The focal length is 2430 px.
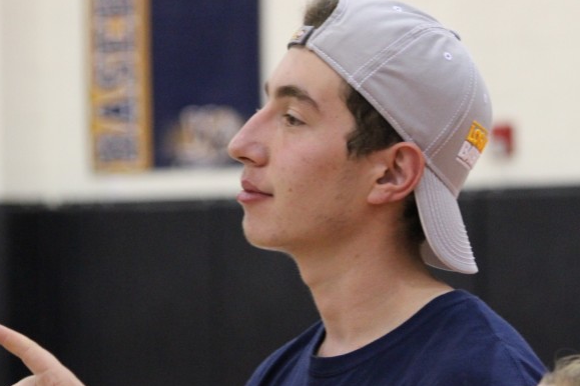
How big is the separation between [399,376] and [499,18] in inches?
307

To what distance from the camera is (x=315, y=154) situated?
3381 millimetres

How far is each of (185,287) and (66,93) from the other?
1.37m

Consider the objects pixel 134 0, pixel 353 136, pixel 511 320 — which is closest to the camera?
pixel 353 136

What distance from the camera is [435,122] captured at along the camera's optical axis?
340 centimetres

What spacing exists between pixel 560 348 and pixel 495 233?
23.6 inches

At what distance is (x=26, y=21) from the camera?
12571mm

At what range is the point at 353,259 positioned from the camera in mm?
3428

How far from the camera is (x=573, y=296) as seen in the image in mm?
10286

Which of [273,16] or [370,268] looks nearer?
[370,268]

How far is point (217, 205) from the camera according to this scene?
37.9 feet

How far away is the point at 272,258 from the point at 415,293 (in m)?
8.00

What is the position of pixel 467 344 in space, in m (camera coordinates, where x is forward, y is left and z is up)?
(3.09, -0.23, -0.19)

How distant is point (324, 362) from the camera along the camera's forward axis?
3.37 metres

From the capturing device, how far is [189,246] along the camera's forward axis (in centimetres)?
1175

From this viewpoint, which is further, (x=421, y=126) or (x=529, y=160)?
(x=529, y=160)

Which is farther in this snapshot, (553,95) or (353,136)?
(553,95)

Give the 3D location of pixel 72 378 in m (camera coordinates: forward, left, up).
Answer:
(3.49, 0.31, -0.27)

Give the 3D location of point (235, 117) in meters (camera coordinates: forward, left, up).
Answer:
(11.91, 0.27, 0.37)

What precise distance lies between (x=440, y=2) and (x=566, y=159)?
40.6 inches

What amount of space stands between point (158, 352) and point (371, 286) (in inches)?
339

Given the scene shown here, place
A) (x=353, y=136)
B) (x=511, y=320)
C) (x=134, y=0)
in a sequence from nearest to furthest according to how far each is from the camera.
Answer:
(x=353, y=136)
(x=511, y=320)
(x=134, y=0)

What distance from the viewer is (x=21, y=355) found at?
3404mm
